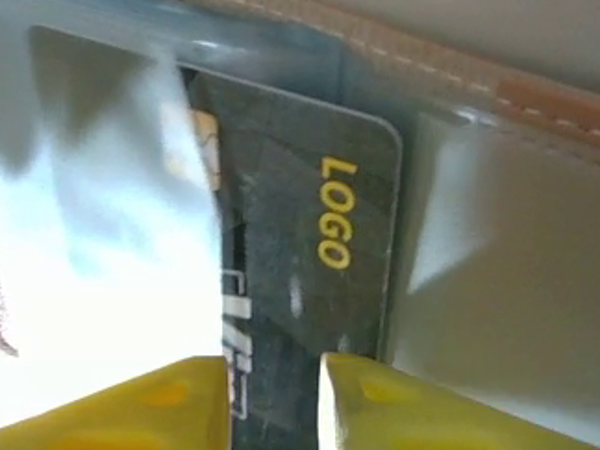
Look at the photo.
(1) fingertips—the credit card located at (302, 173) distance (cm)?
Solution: 2.9 cm
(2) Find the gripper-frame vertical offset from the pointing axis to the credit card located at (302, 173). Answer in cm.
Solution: 2.6 cm up
